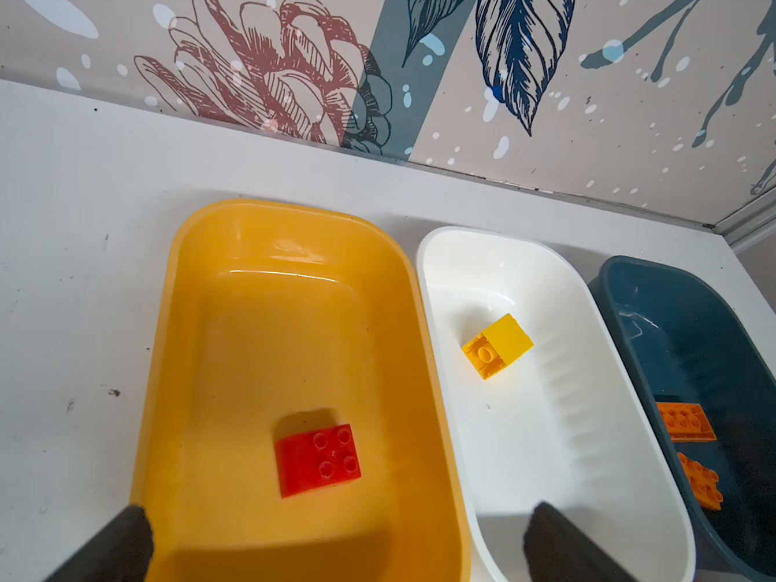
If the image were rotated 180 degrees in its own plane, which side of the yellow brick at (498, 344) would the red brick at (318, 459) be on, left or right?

right

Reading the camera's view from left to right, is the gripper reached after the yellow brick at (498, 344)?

no

